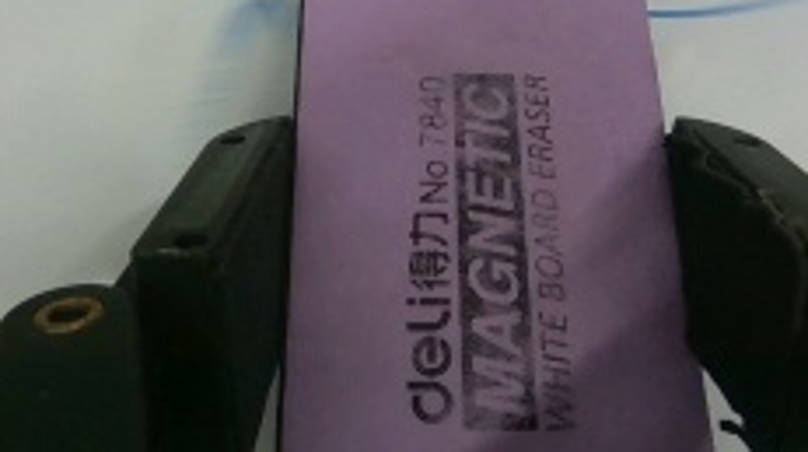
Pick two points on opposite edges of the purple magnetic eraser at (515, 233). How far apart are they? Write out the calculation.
Real size ~ 4.3 cm
Edge pixels: (295, 233), (673, 233)
Apparent size = 673 - 295 = 378 px
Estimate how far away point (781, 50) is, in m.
0.143
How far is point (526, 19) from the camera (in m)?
0.098
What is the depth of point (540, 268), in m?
0.085
